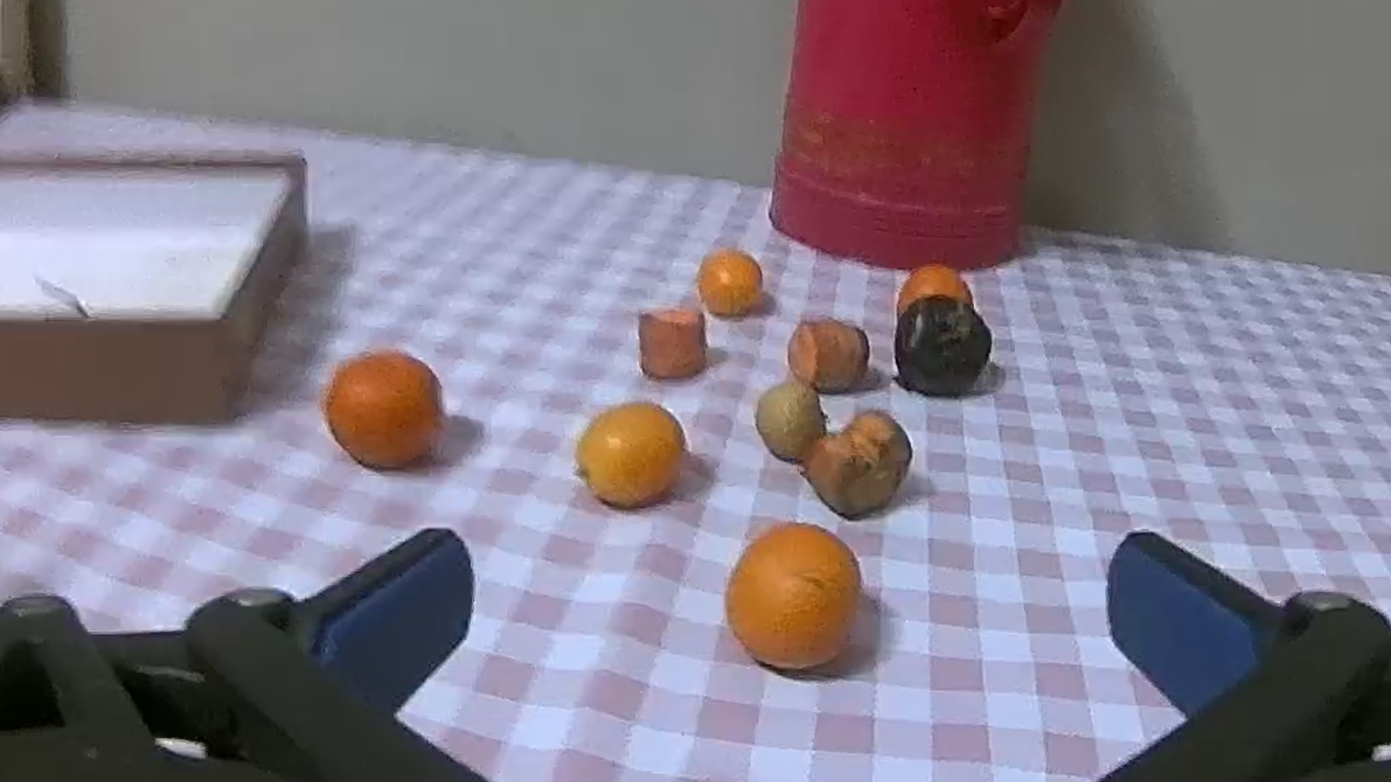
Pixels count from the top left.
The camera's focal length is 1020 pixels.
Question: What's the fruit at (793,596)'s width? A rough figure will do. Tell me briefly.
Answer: Somewhere near 0.03 metres.

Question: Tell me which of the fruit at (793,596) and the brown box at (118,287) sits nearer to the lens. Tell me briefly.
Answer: It's the fruit.

